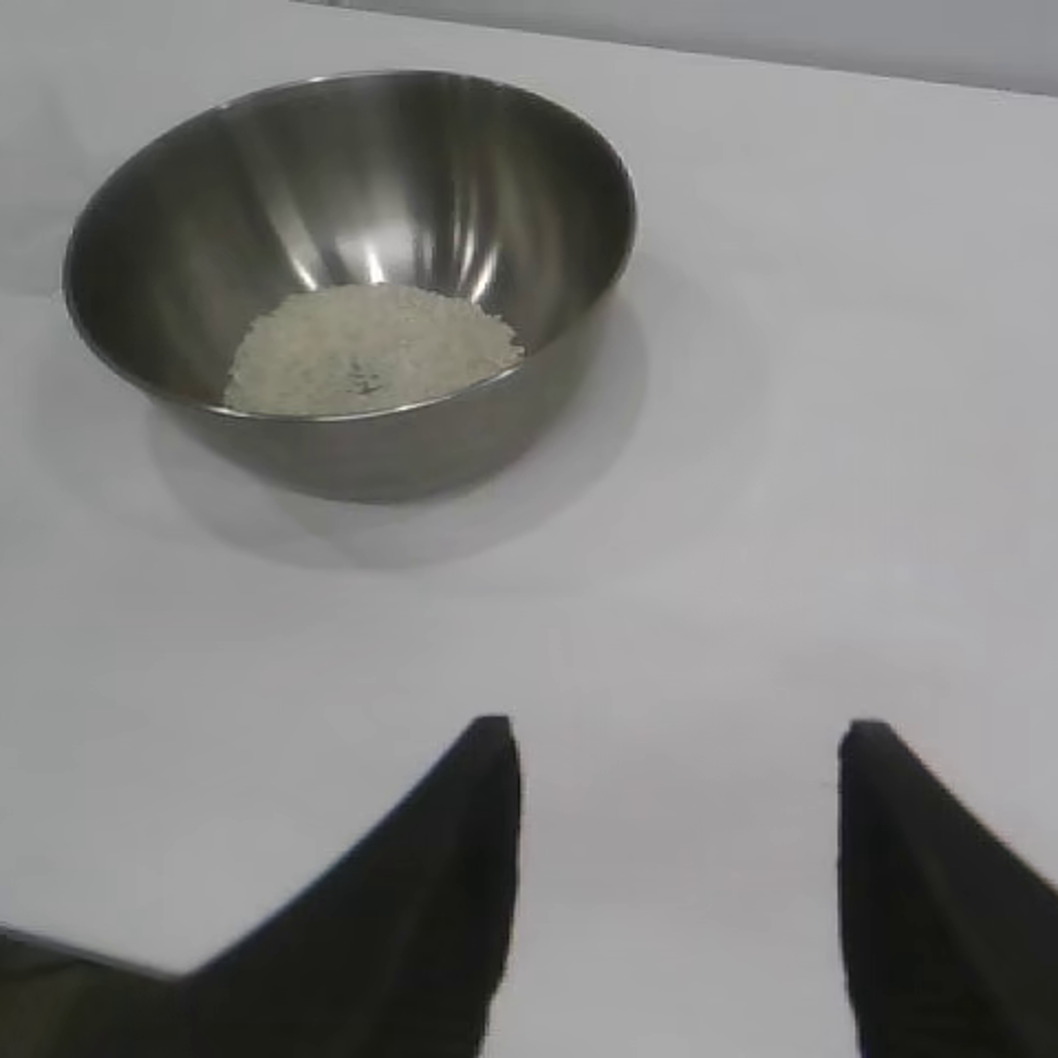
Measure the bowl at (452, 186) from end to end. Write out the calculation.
True size ~ 16.0 cm
Opposite edges: (110, 176), (590, 358)
Size in the image = sqrt((590 - 110)**2 + (358 - 176)**2) = 513 px
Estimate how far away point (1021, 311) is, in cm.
39.0
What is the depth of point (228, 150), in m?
0.375
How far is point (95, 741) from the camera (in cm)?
28.8
